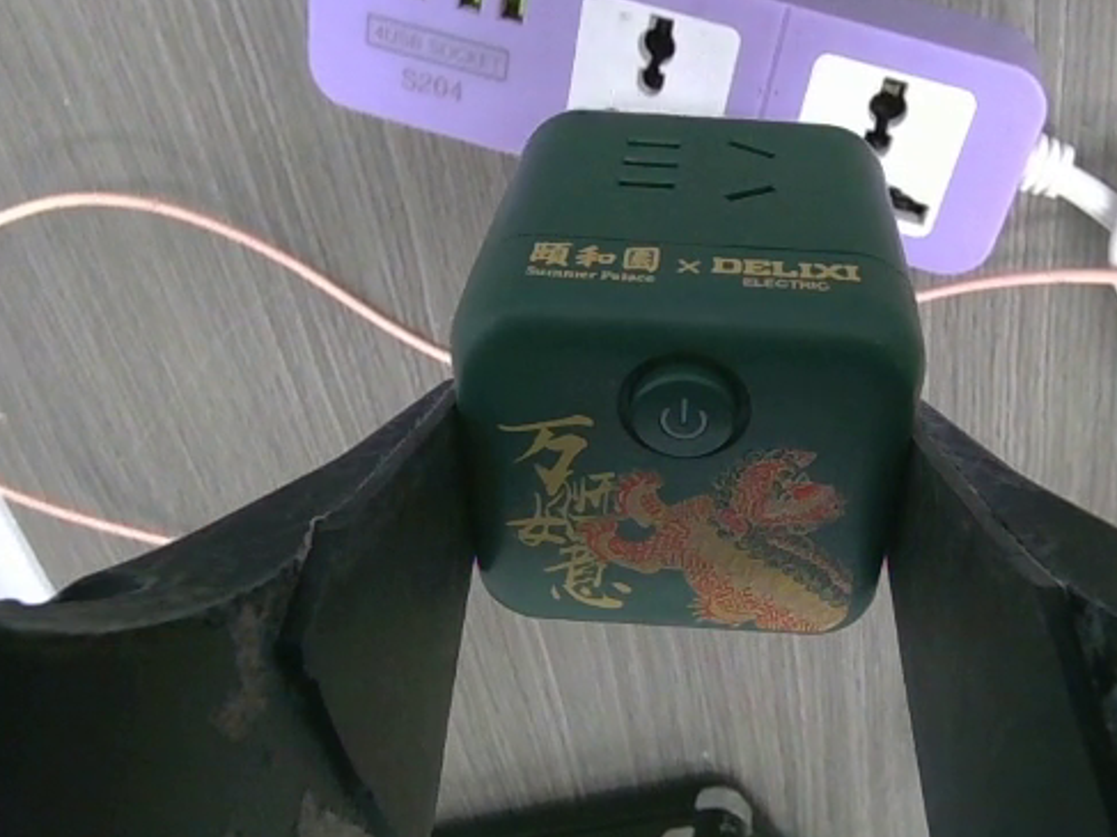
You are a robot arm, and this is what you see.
If a line-scan sensor read this frame column by column starting from the left edge, which would it capture first, the purple power strip or the dark green cube plug? Format: JSON
Answer:
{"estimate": "the purple power strip"}
Would a stick that only spans the distance from the camera to the dark green cube plug be long enough to touch the purple power strip from the camera? Format: JSON
Answer:
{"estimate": "no"}
Applying a synthetic depth-of-field filter focused right near the lens, which would lose more detail, the dark green cube plug or the purple power strip? Format: JSON
Answer:
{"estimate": "the purple power strip"}
A horizontal line sweeps down the photo from the top edge. Which of the purple power strip or the dark green cube plug does it touch first? Format: JSON
Answer:
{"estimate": "the purple power strip"}
Scanning the picture right to left like Arabic text, which would you reach first, the dark green cube plug or the purple power strip? Format: JSON
Answer:
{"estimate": "the dark green cube plug"}
If the photo is trimmed a little at a time from the top, which of the purple power strip or the dark green cube plug gets cut off first? Format: JSON
Answer:
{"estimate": "the purple power strip"}
